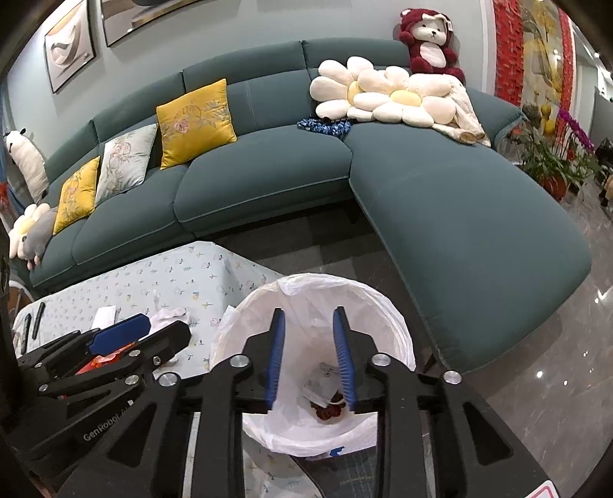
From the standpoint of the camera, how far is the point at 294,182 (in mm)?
815

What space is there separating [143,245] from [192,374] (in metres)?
0.775

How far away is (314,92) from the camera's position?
1.033 metres

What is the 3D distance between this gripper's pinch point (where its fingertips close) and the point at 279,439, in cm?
18.4

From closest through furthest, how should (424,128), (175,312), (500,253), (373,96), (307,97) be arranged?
1. (175,312)
2. (500,253)
3. (424,128)
4. (373,96)
5. (307,97)

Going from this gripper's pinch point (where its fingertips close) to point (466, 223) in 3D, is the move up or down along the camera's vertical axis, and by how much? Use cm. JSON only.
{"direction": "up", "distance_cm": 11.9}

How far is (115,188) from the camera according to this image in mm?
883

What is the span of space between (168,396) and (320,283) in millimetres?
295

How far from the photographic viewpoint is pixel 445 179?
22.89 inches

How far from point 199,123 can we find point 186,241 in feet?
1.858

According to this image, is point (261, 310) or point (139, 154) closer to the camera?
point (261, 310)

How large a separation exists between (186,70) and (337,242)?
1310 mm

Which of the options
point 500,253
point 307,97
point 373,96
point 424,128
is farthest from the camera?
point 307,97

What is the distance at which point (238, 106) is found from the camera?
1.033 meters

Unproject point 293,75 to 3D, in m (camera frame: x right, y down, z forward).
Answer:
(-0.083, -1.017, 1.041)

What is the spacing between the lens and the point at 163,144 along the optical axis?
3.140 ft

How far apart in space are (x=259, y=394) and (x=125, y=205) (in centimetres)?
113.7

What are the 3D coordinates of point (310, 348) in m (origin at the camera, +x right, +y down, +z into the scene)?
(0.004, 0.186, 0.460)

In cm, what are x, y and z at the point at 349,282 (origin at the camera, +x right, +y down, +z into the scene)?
(6.0, 3.6, 33.5)

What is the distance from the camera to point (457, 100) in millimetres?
774

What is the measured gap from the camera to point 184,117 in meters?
0.907

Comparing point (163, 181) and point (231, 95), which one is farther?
point (231, 95)

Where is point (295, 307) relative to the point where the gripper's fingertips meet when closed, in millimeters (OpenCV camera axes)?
(-22, 45, 256)

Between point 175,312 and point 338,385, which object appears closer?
point 175,312

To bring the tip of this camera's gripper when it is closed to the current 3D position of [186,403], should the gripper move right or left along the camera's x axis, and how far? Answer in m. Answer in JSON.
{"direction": "left", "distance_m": 0.044}

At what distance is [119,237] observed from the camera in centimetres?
77.1

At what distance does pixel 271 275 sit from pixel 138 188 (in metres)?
0.865
